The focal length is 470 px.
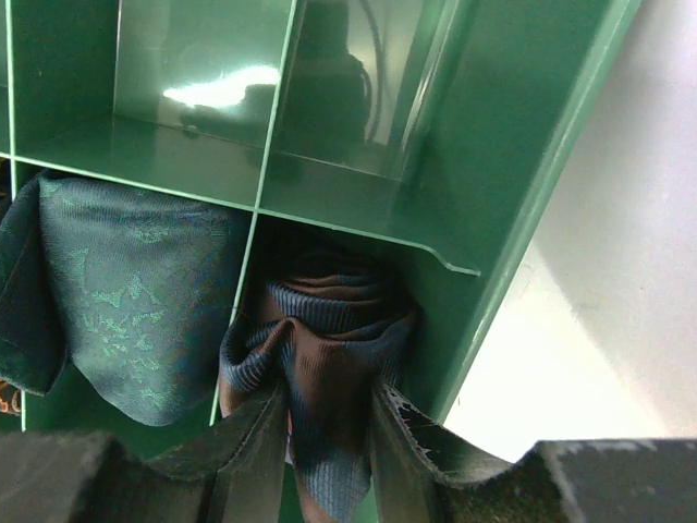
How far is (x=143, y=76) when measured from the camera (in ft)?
0.544

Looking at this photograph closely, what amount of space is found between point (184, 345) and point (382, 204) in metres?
0.076

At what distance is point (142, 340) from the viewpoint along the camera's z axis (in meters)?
0.126

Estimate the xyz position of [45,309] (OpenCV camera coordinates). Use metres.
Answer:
(-0.086, 0.014, 0.129)

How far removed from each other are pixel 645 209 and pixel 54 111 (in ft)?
0.535

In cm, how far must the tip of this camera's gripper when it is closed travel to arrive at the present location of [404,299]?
3.7

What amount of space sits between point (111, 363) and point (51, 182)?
5.3cm

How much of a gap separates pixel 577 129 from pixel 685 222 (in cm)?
4.2

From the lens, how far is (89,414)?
181 mm

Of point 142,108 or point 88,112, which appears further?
point 142,108

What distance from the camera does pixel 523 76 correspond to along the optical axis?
12.3cm

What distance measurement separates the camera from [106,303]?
0.410 feet

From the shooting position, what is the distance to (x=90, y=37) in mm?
140

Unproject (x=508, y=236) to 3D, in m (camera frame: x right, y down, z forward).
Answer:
(0.039, -0.006, 0.116)

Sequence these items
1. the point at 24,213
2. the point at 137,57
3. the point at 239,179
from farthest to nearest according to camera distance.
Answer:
1. the point at 137,57
2. the point at 239,179
3. the point at 24,213

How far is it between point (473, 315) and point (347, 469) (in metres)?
0.056

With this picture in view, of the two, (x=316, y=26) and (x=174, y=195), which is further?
(x=316, y=26)

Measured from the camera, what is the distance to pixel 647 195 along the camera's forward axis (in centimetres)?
12.8

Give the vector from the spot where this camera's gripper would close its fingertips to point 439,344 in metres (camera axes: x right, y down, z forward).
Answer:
(0.034, -0.013, -0.007)

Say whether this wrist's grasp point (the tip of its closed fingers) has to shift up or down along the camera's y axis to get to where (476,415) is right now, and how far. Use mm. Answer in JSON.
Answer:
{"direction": "down", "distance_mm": 43}

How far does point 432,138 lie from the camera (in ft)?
0.576

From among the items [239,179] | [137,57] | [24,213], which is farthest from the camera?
[137,57]

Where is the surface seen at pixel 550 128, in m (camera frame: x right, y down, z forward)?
(0.045, -0.030, 0.107)

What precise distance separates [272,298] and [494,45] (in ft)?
0.325

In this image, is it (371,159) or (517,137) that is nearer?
(517,137)

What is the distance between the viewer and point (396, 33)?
6.59 inches

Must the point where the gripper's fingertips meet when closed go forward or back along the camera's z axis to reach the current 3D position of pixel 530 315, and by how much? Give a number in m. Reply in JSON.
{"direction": "forward", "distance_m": 0.050}
